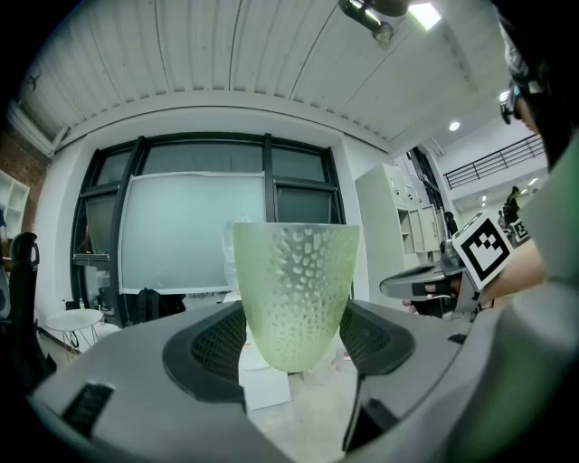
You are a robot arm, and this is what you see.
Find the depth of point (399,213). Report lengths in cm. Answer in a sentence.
Point (399,213) sits 113.4 centimeters from the camera.

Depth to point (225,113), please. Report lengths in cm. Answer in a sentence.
Point (225,113) appears at a camera distance of 112.3 centimeters.

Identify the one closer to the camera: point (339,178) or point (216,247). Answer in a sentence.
In the comparison between point (339,178) and point (216,247), the closer to the camera is point (216,247).

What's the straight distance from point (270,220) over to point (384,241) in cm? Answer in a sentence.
As the crow flies, point (270,220) to point (384,241) is 111.7 centimeters.

